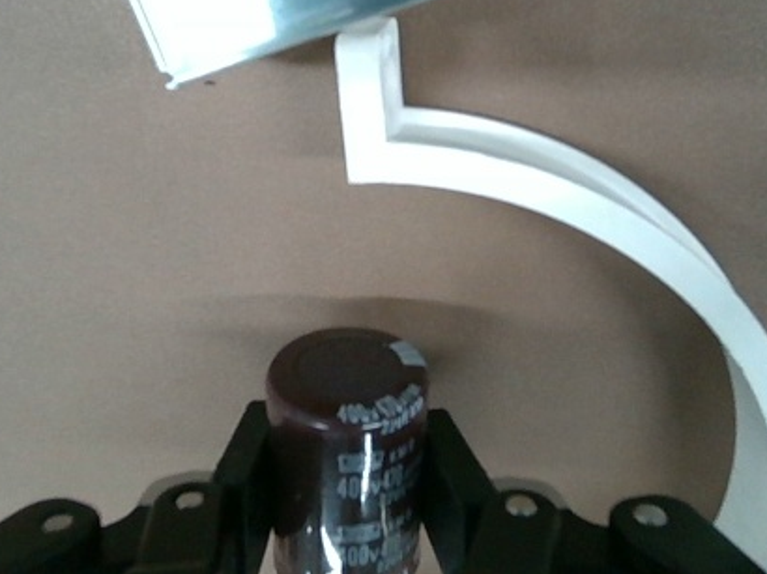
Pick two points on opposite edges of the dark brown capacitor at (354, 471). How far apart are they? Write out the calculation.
True span ≈ 2.7 cm
Edge pixels: (274, 471), (419, 471)
Span in the image = 419 − 274 = 145 px
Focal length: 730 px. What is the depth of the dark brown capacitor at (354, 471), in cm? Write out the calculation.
Depth = focal length × true span ÷ span in the image = 730 × 2.7 ÷ 145 = 13.6 cm
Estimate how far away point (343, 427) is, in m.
0.123
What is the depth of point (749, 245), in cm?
14.7
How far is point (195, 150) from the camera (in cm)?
15.4
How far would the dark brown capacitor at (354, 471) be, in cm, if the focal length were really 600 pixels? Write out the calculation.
Depth = focal length × true span ÷ span in the image = 600 × 2.7 ÷ 145 = 11.2 cm
